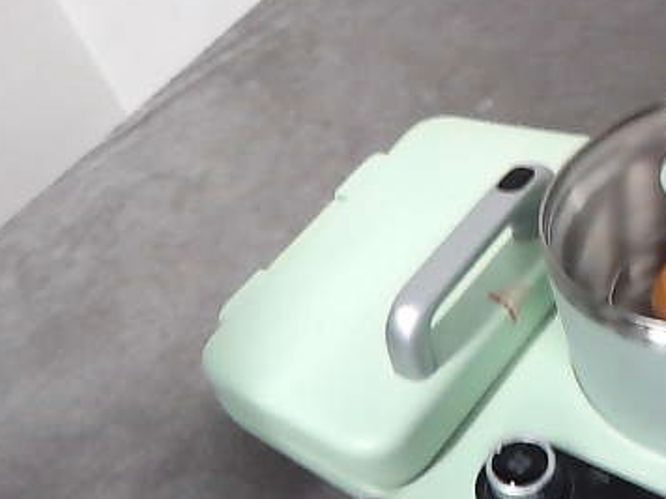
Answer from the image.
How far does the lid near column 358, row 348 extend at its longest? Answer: 262 mm
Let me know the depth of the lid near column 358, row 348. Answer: 474 mm
